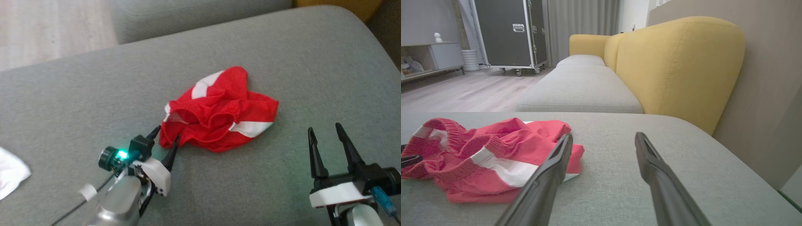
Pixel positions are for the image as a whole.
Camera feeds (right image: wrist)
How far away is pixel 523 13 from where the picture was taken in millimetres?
2107

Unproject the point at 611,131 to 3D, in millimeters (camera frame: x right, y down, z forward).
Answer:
(23, 13, 363)

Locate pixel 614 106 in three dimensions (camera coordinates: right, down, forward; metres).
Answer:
(0.055, -0.076, 0.645)

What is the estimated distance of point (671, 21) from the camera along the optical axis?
0.620 meters

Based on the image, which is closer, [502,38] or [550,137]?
[550,137]

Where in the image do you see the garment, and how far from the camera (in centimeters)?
(495, 151), 18.6 centimeters

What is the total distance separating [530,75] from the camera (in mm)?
2598

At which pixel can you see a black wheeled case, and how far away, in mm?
(507, 34), 2203 mm

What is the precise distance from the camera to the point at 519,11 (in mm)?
2082

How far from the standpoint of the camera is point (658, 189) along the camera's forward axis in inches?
2.67

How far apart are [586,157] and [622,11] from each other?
11.358ft

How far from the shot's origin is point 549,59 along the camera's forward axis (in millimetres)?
3423

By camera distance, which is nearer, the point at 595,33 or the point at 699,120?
the point at 699,120

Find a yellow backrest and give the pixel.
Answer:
(676, 62)

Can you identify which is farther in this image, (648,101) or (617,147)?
(648,101)

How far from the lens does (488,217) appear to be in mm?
176

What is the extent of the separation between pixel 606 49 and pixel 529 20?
1.182 meters

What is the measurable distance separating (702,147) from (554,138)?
318mm

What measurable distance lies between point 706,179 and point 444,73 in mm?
3707

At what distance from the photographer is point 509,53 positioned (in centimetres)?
232.3
